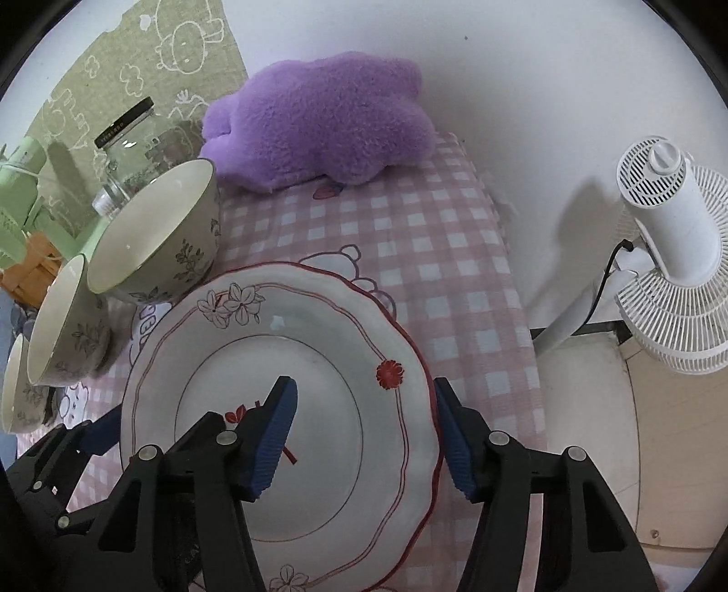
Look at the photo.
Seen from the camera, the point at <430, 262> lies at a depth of 17 cm.
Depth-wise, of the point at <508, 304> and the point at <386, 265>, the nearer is the point at <508, 304>.
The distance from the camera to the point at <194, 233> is 14 cm.
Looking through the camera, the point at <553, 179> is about 30 cm away.
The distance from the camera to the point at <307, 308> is 13 cm.
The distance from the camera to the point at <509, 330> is 14 cm.
